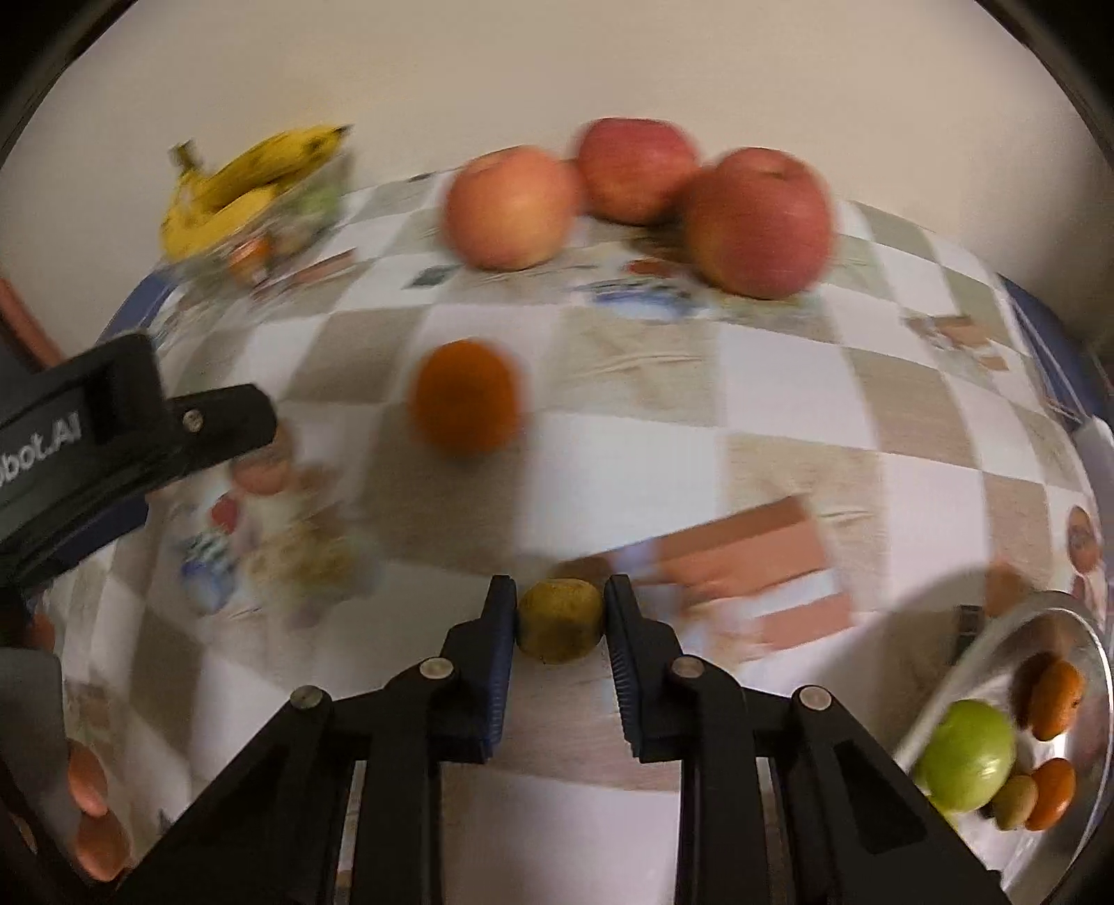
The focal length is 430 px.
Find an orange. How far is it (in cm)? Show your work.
Location: (466, 410)
Edge pixels: (458, 340), (469, 455)
Apparent span = sqrt((469 - 458)^2 + (455 - 340)^2) = 116 px
Real span ≈ 3.8 cm
Depth = focal length * real span / apparent span = 430 * 3.8 / 116 = 14.1 cm
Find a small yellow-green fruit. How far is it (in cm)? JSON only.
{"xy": [558, 610], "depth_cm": 10.8}
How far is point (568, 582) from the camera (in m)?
0.115
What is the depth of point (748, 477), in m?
0.137
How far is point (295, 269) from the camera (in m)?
0.252
